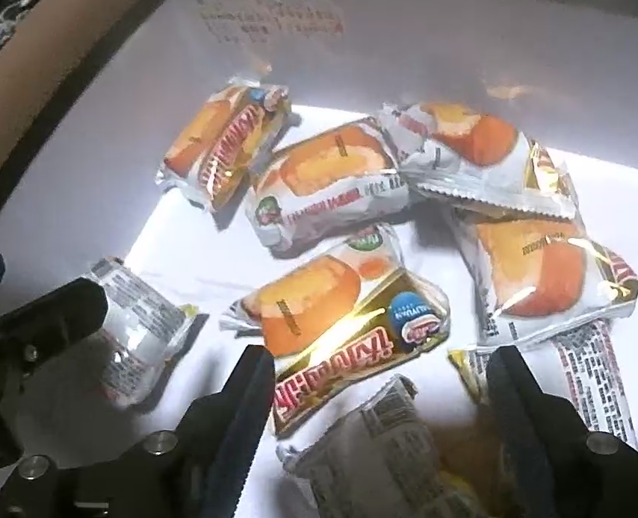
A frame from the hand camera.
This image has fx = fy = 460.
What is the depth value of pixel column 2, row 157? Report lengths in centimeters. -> roughly 56.8 centimetres
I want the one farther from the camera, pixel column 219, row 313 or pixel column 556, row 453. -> pixel column 219, row 313
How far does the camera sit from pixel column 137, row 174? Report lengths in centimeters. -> roughly 28.5 centimetres
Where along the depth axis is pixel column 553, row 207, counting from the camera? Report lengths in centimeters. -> roughly 16.7 centimetres
